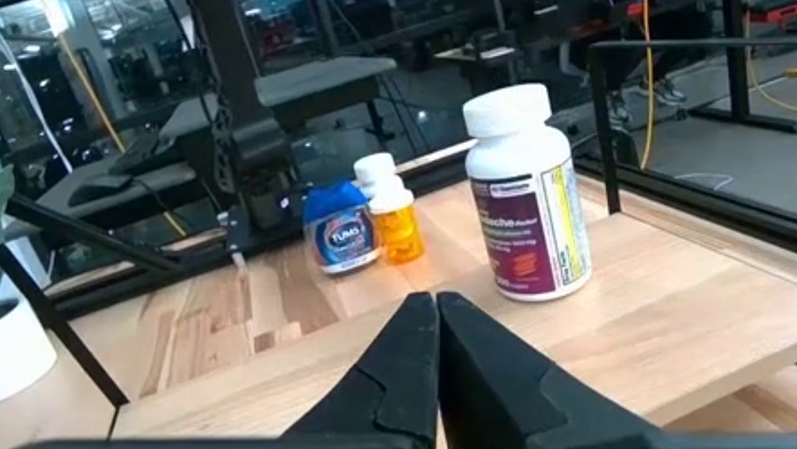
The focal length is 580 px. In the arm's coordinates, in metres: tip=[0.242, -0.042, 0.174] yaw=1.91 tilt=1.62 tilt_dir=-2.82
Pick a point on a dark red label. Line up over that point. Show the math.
Dark red label: at (523, 199)
Going straight down, the gripper lands: below the picture
Gap right in the picture ≈ 0.056 m
Gap up in the picture ≈ 0.227 m
Picture right, in the arm's axes = (cos(yaw), sin(yaw)) = (cos(1.91), sin(1.91)) = (-0.333, 0.943)
Picture up, in the arm's axes = (-sin(yaw), cos(yaw)) = (-0.943, -0.333)
Move = gap right × picture right + gap up × picture up = 0.056 × (-0.333, 0.943) + 0.227 × (-0.943, -0.333) = (-0.233, -0.023) m
Target = tip + move = (0.242, -0.042) + (-0.233, -0.023) = (0.009, -0.065) m
Distance to move = √((-0.233)² + (-0.023)²) = 0.234 m
Lined up before the move (within 0.02 m)? 0.234 ≥ 0.02, so no
